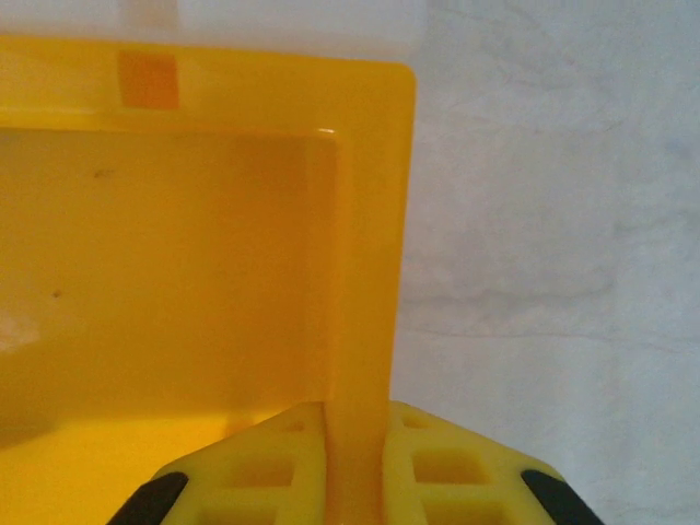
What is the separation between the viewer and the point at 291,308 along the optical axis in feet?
0.477

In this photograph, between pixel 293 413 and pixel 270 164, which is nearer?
pixel 293 413

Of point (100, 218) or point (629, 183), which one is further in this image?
point (629, 183)

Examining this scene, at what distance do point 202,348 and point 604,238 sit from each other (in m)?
0.149

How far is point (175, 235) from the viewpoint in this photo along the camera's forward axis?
0.131 m

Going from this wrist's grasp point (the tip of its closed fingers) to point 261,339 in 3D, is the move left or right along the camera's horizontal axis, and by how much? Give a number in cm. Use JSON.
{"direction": "left", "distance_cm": 3.0}

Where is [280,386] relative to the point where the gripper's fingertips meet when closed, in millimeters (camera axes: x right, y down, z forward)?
(-24, 8, 58)

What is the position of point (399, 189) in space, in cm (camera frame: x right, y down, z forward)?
(0.8, -1.1, 6.4)

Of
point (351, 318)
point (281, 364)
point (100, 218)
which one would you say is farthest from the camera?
point (281, 364)

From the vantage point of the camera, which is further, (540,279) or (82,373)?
(540,279)

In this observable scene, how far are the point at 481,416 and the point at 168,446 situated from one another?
0.388 feet

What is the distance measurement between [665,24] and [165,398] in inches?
8.05

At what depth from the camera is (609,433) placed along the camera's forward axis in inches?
7.29

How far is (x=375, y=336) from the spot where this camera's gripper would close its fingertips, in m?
0.033

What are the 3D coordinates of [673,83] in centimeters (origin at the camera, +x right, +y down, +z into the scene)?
(11.1, -6.1, 14.4)

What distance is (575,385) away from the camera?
17.5 centimetres

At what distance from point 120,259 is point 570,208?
0.151 m

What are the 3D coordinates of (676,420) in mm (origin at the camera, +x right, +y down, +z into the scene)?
(147, 69, 189)

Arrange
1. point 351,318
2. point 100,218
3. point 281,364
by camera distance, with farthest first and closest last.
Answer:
point 281,364 → point 100,218 → point 351,318

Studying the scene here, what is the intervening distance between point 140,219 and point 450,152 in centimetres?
9.9

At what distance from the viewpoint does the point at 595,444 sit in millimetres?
186

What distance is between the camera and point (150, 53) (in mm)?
54

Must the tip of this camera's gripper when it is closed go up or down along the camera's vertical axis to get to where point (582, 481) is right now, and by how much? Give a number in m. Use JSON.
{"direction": "down", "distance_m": 0.063}

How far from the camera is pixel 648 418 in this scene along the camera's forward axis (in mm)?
186

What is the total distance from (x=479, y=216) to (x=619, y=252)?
59 millimetres

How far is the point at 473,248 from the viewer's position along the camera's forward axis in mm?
151

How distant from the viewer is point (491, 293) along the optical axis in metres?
0.158
